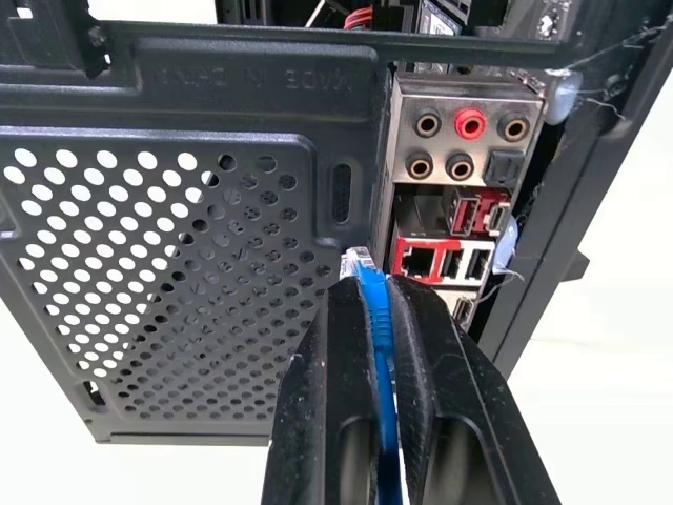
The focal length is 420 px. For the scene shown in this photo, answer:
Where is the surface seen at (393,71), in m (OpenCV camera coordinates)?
(0.018, -0.051, 0.117)

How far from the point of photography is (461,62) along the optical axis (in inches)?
4.45

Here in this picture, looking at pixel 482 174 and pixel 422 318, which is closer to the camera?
pixel 422 318

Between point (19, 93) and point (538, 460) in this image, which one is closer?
point (538, 460)

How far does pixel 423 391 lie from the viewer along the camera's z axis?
62mm

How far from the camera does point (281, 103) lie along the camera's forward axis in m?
0.116

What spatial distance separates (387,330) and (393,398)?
0.52 inches

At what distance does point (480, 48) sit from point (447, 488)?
0.104 m

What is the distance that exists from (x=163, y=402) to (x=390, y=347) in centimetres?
16.2

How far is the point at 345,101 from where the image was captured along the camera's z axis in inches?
4.57

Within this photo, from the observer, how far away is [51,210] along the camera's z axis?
0.136 metres

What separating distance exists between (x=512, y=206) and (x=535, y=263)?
0.032 metres

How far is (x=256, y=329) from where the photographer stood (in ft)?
0.567

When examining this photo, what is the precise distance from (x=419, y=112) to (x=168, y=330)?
0.427 feet

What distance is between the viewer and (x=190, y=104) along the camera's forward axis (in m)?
0.115

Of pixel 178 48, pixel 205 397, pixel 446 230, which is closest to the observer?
pixel 178 48

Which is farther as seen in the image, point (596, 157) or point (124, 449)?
point (124, 449)

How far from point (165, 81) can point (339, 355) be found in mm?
90

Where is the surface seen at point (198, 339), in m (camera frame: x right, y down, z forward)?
(-0.057, 0.037, 0.177)

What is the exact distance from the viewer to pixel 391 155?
0.126 metres

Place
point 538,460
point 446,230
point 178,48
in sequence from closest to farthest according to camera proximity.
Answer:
point 538,460 < point 178,48 < point 446,230

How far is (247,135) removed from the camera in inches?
4.77

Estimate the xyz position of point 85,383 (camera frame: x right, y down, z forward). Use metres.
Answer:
(-0.117, 0.063, 0.196)
